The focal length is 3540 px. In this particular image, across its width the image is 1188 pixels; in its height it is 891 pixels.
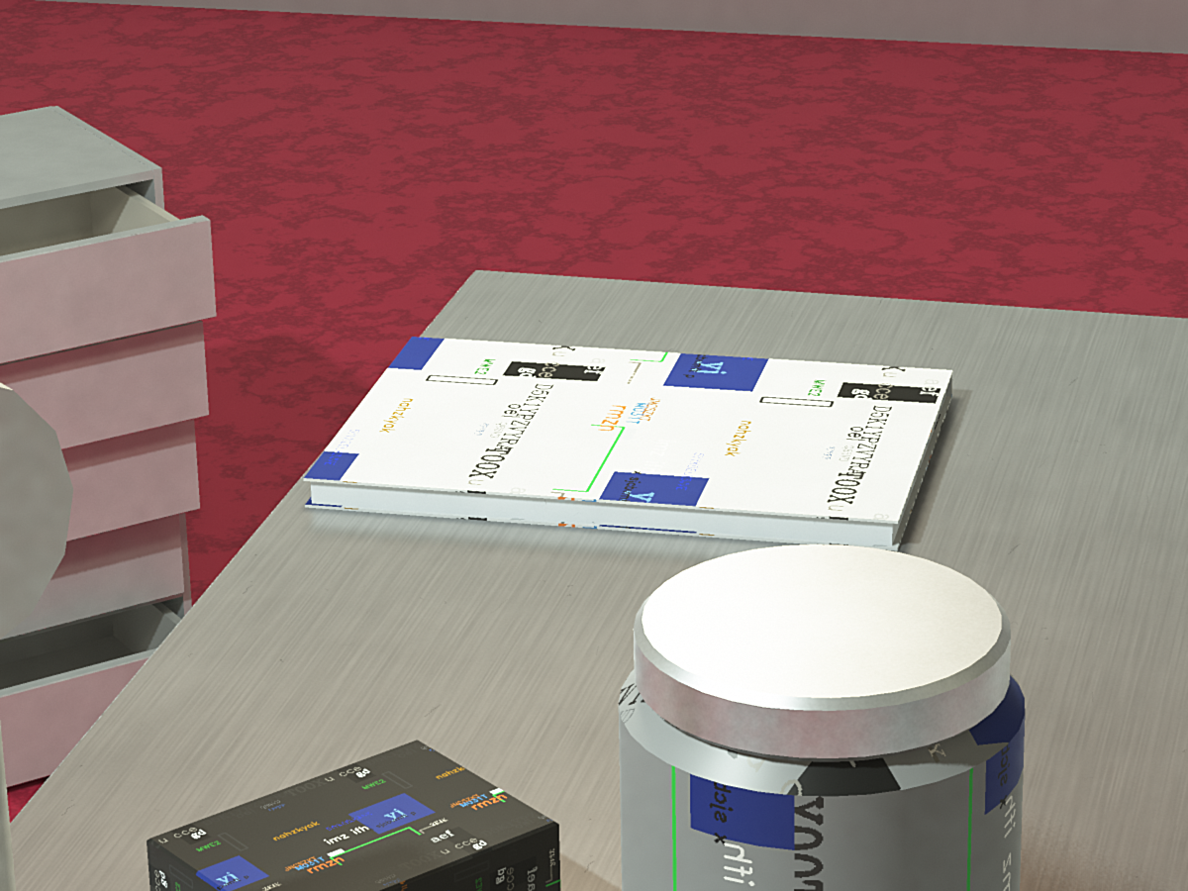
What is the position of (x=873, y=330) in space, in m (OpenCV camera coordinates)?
(0.106, -0.044, 1.348)

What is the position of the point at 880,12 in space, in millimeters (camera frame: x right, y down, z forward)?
(381, -576, 4707)

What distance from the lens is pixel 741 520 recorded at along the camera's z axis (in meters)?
1.169

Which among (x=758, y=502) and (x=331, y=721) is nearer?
(x=331, y=721)

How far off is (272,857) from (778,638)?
21.2 centimetres

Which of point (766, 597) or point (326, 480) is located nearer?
point (766, 597)

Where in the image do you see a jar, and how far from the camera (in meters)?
(821, 729), 0.730 meters

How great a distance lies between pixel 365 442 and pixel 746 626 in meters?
0.479

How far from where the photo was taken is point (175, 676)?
1082 millimetres

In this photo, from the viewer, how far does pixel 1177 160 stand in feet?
13.829

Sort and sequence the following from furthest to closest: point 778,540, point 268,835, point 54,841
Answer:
1. point 778,540
2. point 54,841
3. point 268,835

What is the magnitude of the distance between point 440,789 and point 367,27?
12.935 feet

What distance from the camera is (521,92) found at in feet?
14.853

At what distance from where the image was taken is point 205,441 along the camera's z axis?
3.458 m

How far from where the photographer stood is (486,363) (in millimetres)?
1293

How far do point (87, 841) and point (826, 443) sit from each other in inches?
13.29

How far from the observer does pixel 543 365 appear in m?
1.290

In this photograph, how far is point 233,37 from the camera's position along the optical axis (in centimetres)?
479.3
